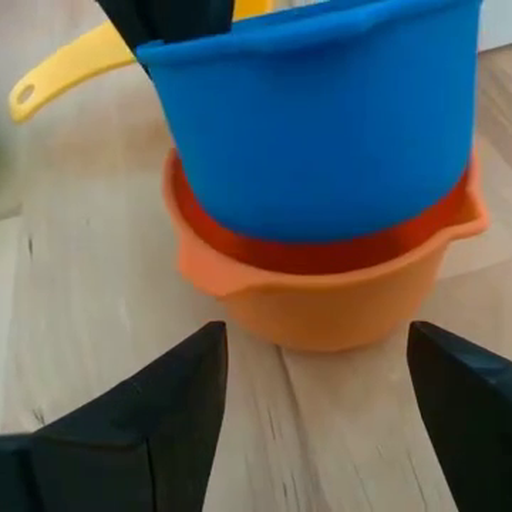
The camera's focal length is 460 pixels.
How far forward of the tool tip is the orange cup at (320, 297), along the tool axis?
5 millimetres ahead.

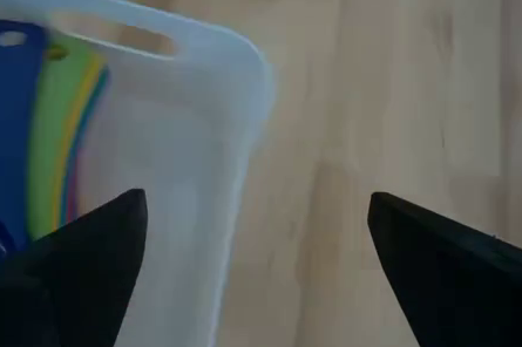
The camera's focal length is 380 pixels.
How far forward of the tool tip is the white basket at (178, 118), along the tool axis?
111 millimetres ahead.

